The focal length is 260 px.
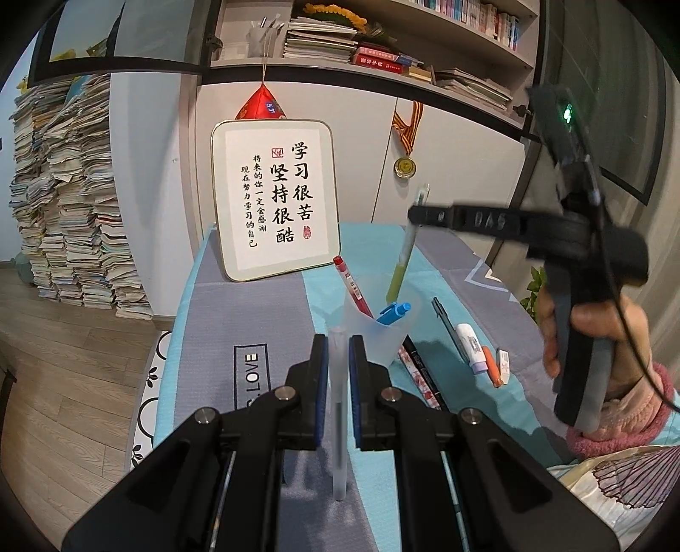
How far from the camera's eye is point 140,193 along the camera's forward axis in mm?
522

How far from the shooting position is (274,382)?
0.827ft

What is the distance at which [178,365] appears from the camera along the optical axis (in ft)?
0.784

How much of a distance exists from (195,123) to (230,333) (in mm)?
560

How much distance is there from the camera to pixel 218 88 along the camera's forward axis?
1.514 feet

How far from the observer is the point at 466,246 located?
57.8cm

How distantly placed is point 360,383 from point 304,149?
0.374 metres

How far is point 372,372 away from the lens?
0.093 metres

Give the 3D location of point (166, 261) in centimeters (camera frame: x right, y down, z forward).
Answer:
(-53.4, -4.7, 66.9)

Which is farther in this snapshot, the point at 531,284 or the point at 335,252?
the point at 531,284

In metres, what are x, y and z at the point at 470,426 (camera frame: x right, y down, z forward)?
(0.038, 0.044, 0.061)

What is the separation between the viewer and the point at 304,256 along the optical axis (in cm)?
40.6

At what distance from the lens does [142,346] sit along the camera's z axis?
0.757 metres

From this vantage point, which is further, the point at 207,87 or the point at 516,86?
the point at 516,86

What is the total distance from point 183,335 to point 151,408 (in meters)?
0.622

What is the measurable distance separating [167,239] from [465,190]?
936mm

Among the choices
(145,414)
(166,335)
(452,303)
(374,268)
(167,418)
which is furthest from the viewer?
(166,335)
